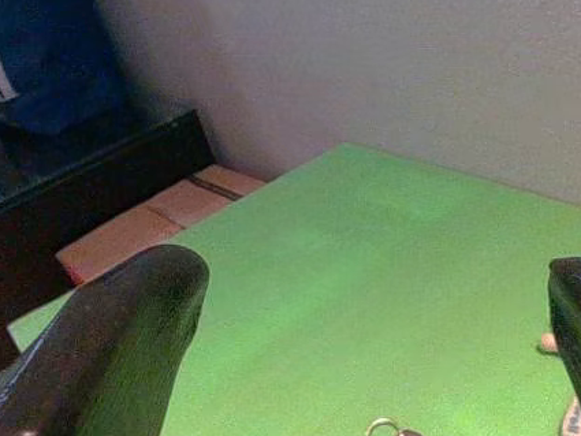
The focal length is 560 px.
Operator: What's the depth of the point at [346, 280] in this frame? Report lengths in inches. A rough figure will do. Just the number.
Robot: 19
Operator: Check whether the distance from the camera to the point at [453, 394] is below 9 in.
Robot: nope
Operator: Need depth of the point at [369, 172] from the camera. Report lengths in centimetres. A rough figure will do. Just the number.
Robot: 64
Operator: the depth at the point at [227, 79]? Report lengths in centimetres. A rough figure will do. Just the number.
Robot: 85
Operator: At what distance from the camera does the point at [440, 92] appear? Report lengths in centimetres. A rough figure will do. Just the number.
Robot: 56
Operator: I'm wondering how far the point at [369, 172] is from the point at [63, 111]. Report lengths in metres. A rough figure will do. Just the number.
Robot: 0.64
